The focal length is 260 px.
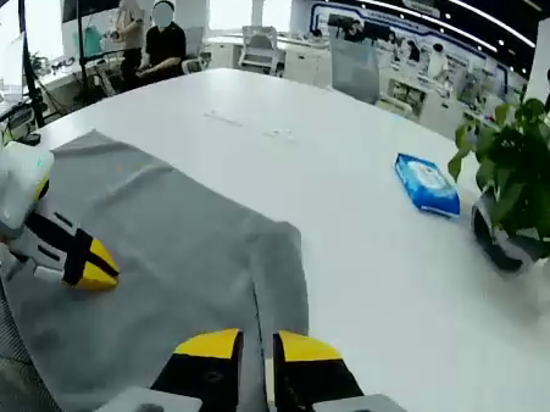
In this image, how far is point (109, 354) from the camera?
176 millimetres

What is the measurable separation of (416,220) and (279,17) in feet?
18.490

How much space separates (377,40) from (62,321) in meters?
5.180

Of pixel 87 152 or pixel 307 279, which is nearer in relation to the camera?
pixel 307 279

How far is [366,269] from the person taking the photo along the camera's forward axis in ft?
1.010

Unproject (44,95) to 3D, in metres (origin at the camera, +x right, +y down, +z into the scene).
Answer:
(-1.820, -0.912, 1.296)

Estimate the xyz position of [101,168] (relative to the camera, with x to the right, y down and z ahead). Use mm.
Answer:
(-321, -71, 399)

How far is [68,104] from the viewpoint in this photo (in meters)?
1.495

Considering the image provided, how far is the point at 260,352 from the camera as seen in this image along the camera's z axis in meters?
0.213

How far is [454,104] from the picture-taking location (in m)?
1.820

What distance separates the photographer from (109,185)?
0.365m

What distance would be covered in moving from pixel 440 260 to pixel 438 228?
0.081 meters

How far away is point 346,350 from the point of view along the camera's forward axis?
0.730ft

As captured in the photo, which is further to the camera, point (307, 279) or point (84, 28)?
point (84, 28)

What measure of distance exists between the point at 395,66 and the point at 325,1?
3615mm

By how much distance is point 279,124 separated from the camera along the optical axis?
2.068ft

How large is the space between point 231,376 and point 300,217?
1.016ft

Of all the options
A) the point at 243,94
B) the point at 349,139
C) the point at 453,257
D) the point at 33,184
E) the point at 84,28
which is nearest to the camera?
the point at 33,184

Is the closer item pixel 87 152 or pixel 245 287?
pixel 245 287

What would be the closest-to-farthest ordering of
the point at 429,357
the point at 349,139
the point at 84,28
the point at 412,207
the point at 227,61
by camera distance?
the point at 429,357 < the point at 412,207 < the point at 349,139 < the point at 84,28 < the point at 227,61

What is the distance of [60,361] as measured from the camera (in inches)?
5.89

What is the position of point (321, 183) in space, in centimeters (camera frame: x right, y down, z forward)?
(8.1, -3.9, 44.5)

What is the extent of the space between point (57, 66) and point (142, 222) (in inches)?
112.24
